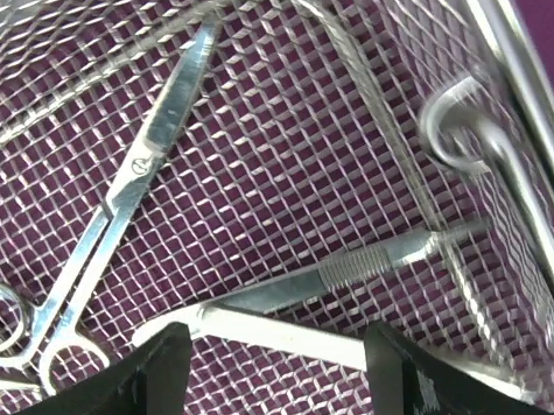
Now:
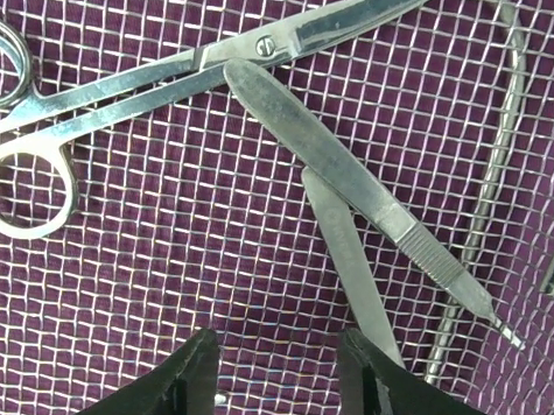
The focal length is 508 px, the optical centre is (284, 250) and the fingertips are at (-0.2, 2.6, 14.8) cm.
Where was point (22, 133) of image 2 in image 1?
[49, 338]
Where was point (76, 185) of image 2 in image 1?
[105, 347]
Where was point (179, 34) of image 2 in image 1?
[85, 202]
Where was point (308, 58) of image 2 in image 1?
[175, 147]
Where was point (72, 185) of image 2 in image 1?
[102, 349]
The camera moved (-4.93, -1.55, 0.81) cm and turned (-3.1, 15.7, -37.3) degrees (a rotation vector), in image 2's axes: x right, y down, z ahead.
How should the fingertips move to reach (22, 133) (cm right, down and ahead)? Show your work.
Match in image 1: (49, 338)
Lens distortion: small
Corrected for the turn = (49, 338) rotated by (3.1, -15.7, 37.3) degrees = (-138, 85)
Parallax in x = -138 - 22 = -160 px
Pixels from centre = -138 - 284 = -422 px
Depth = (focal length * move right - pixels from centre * move ahead) / parallax = (508 * (-4.93) - (-422) * 0.81) / (-160) = (-2504.44 - (-341.82)) / (-160) = -2162.62 / (-160) = 13.5 cm
Right of the camera = (x - centre x) * depth / focal length = (22 - 284) * 13.5 / 508 = -7.0 cm
Down from the camera = (y - centre y) * depth / focal length = (133 - 250) * 13.5 / 508 = -3.1 cm
From the fingertips = (right, down, depth) - fingertips = (-7.0, -3.1, 13.5) - (-0.2, 2.6, 14.8) = (-6.8, -5.7, -1.3) cm
Between the fingers? no
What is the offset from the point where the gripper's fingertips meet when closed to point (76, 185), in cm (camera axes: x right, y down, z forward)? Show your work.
Match in image 1: (105, 347)
Lens distortion: small
Corrected for the turn = (105, 347) rotated by (3.1, -15.7, 37.3) degrees = (-81, 137)
Parallax in x = -81 - 76 = -157 px
Pixels from centre = -81 - 284 = -365 px
Depth = (focal length * move right - pixels from centre * move ahead) / parallax = (508 * (-4.93) - (-365) * 0.81) / (-157) = (-2504.44 - (-295.65)) / (-157) = -2208.79 / (-157) = 14.1 cm
Right of the camera = (x - centre x) * depth / focal length = (76 - 284) * 14.1 / 508 = -5.8 cm
Down from the camera = (y - centre y) * depth / focal length = (185 - 250) * 14.1 / 508 = -1.8 cm
From the fingertips = (right, down, depth) - fingertips = (-5.8, -1.8, 14.1) - (-0.2, 2.6, 14.8) = (-5.6, -4.4, -0.7) cm
Between the fingers? no
